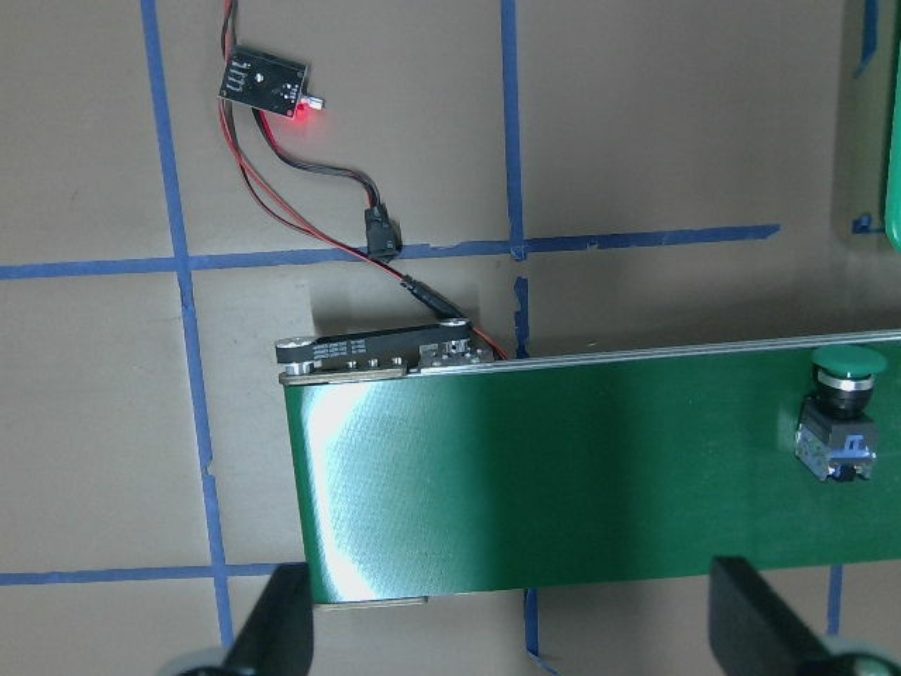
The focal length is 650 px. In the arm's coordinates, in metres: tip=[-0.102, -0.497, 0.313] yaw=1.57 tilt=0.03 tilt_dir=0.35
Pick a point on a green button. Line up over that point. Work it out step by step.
Green button: at (842, 359)
Spot straight below the gripper: (473, 377)
Gap right in the picture ~ 0.225 m
Gap up in the picture ~ 0.008 m
Picture right, in the arm's axes = (cos(yaw), sin(yaw)) = (cos(1.57), sin(1.57)) = (0.001, 1.000)
Picture up, in the arm's axes = (-sin(yaw), cos(yaw)) = (-1.000, 0.001)
Move = gap right * picture right + gap up * picture up = 0.225 * (0.001, 1.000) + 0.008 * (-1.000, 0.001) = (-0.008, 0.225) m
Goal = tip + move = (-0.102, -0.497) + (-0.008, 0.225) = (-0.110, -0.272) m
Distance to move = sqrt((-0.008)**2 + 0.225**2) = 0.225 m
Lined up to begin with (within 0.02 m)? 0.225 >= 0.02, so no
